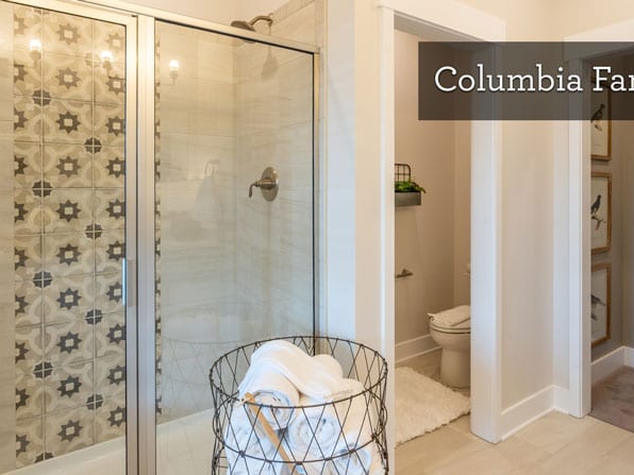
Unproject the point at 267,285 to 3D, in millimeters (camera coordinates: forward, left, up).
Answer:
(1963, 215, -209)

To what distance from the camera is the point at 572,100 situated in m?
2.38

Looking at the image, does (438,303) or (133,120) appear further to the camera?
(438,303)

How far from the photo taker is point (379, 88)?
5.59ft

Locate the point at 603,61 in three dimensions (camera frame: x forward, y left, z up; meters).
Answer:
(2.90, -1.86, 1.14)

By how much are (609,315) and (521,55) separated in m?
1.86

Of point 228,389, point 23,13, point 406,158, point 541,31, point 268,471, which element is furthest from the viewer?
point 406,158

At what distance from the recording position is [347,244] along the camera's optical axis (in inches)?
66.7

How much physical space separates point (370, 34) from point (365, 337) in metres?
1.13

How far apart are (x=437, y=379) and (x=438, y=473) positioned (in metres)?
1.02

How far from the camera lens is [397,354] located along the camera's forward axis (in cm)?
328

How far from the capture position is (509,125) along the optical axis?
2200 mm

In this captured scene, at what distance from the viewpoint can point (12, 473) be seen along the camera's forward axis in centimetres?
179

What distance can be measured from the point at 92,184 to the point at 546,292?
2.30m

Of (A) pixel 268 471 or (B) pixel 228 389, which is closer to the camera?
(A) pixel 268 471

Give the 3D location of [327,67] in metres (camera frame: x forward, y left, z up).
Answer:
(1.77, -0.04, 0.67)

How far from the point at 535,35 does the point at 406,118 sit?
3.66 feet

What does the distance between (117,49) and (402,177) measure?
219 cm

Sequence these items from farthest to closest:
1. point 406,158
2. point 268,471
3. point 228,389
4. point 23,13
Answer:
point 406,158, point 228,389, point 23,13, point 268,471

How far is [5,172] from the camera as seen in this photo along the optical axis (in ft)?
5.65

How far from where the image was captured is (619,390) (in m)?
2.74

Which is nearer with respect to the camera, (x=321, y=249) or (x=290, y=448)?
(x=290, y=448)

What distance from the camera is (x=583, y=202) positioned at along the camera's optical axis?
93.1 inches
